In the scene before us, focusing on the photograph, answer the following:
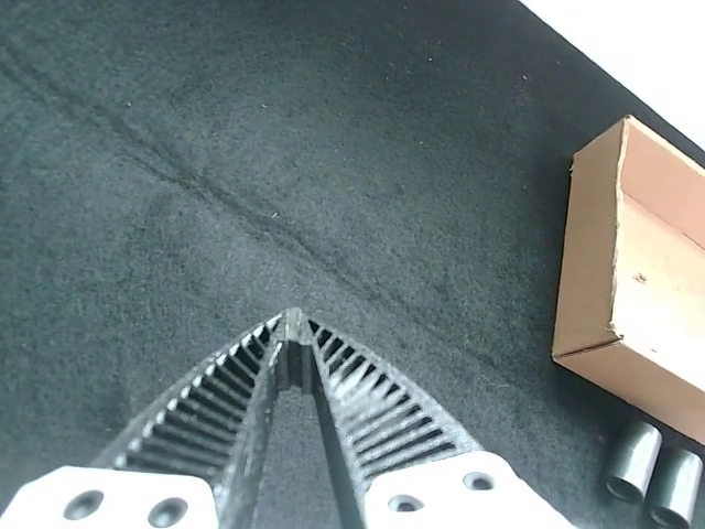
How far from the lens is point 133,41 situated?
0.23 metres

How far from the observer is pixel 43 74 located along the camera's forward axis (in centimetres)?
20.4

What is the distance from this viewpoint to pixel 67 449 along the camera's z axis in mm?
153

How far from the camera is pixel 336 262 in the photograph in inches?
8.71

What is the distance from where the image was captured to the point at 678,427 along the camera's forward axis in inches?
10.65

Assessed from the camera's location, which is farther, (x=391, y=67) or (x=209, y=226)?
(x=391, y=67)

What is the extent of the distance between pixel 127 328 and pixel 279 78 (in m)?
0.15

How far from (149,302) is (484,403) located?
0.15 meters

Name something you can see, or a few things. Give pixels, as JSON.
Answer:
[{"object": "box", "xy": [595, 266]}]

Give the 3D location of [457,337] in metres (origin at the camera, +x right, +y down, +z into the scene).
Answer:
(0.053, 0.038, 0.233)

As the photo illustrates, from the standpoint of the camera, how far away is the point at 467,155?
0.966ft

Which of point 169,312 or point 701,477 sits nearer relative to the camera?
point 169,312

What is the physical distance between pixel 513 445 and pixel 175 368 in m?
0.15

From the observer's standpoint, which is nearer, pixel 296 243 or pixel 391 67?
pixel 296 243

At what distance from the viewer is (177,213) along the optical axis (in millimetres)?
198

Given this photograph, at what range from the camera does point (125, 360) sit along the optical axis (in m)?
0.17

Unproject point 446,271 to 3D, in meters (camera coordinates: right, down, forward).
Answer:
(0.051, 0.008, 0.247)

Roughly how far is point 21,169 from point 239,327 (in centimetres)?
10.0
